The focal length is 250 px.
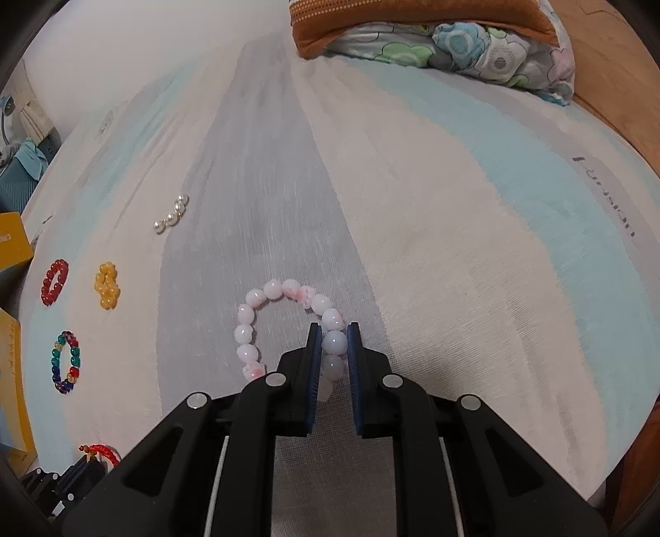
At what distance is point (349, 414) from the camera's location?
11.7 centimetres

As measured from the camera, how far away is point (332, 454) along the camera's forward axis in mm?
106

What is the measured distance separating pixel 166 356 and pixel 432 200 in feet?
0.740

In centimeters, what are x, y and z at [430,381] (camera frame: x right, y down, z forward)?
(5.0, 6.0, 12.1)

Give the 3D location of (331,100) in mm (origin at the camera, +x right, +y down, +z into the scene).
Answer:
(-9, -250, 317)

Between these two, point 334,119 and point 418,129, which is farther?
point 334,119

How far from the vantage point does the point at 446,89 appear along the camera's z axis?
1.145ft

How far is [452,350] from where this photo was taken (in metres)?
0.129

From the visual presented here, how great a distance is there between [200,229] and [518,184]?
0.972 ft

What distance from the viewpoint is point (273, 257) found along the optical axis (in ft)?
0.552

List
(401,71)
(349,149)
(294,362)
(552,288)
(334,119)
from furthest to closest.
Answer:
(401,71) > (334,119) > (349,149) > (552,288) > (294,362)

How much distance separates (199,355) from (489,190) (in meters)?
0.261

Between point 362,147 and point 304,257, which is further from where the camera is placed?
point 362,147

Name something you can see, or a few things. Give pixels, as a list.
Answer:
- pink bracelet [285, 326]

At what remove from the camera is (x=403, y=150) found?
8.90 inches

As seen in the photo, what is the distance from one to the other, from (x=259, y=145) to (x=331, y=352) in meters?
0.237

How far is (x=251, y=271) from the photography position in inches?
6.44

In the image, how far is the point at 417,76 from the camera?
1.302 ft
